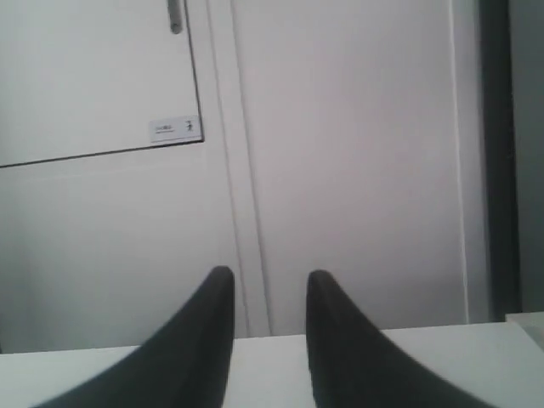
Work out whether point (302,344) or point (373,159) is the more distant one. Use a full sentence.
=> Between point (302,344) and point (373,159), the object deeper in the scene is point (373,159).
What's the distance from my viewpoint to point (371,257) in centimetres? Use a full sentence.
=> The estimated depth of point (371,257) from the camera is 111.7 cm.
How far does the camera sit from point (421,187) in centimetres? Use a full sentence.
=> From the lens, point (421,187) is about 107.3 cm away.
